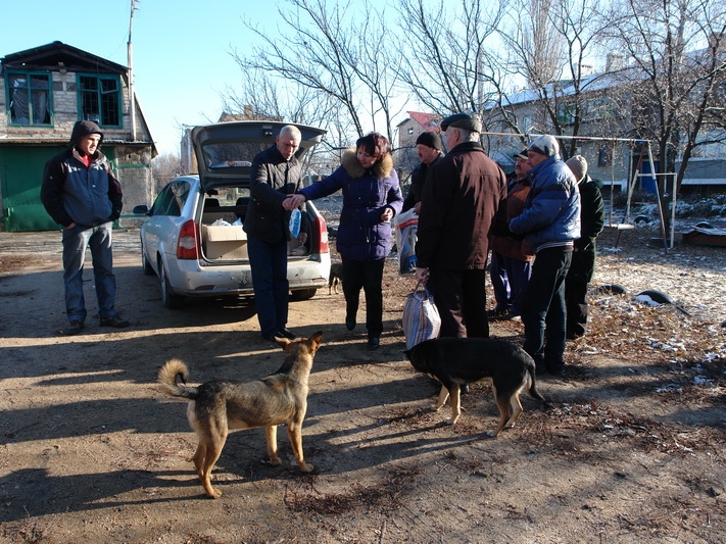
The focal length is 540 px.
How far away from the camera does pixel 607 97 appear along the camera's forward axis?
1440cm

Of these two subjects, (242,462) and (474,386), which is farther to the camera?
(474,386)

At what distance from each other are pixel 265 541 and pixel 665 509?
76.3 inches

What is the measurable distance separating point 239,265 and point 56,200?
1878mm

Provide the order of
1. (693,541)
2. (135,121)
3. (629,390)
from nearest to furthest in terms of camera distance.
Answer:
(693,541) → (629,390) → (135,121)

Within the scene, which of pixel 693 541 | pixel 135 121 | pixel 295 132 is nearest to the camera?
pixel 693 541

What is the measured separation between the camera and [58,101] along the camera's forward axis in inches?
692

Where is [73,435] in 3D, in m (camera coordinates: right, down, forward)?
(-1.82, 1.03, 3.33)

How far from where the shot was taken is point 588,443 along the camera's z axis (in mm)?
3341

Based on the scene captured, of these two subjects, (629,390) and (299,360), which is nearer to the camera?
(299,360)

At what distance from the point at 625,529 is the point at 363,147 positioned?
3.38 m

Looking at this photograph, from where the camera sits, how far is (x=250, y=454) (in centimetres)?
318

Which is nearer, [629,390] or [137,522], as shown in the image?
[137,522]

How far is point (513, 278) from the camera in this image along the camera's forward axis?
19.3 ft

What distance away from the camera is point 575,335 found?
17.7 ft

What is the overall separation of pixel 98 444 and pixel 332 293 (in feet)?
15.3

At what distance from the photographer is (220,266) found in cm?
575

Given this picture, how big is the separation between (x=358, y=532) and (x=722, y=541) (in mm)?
1622

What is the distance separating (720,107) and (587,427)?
12.1m

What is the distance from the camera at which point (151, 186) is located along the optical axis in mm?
18945

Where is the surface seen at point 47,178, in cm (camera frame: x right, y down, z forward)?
(-307, -91, 516)

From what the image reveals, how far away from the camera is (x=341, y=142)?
15.8 metres

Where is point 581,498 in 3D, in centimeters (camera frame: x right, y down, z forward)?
(112, 116, 276)
